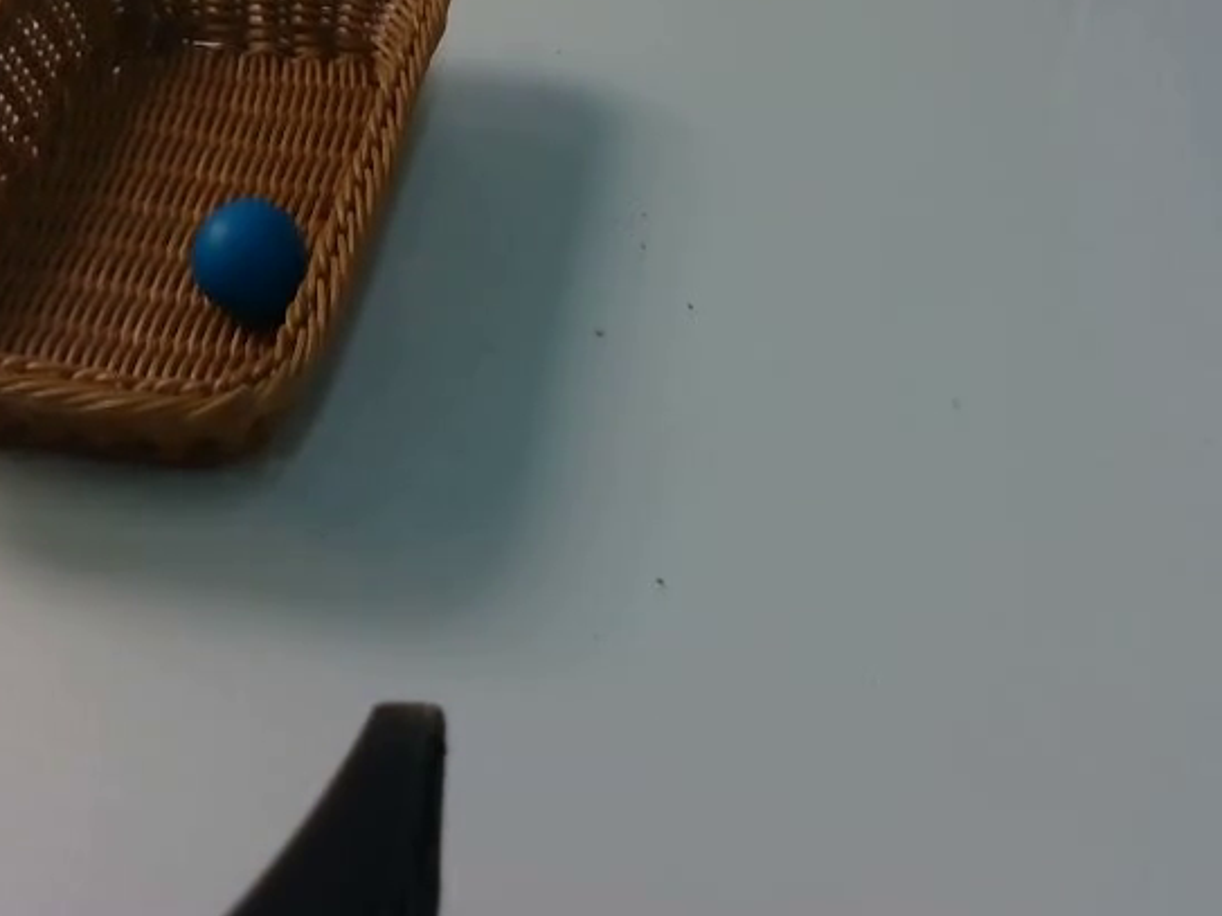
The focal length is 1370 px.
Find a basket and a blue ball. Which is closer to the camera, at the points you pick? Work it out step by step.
Basket: pixel (158, 59), depth ~ 65.3 cm
Blue ball: pixel (248, 250), depth ~ 51.3 cm
Depths: 51.3 < 65.3
Closer: blue ball
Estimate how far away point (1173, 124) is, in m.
0.636
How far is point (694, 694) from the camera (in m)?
0.442
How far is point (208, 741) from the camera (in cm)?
43.3
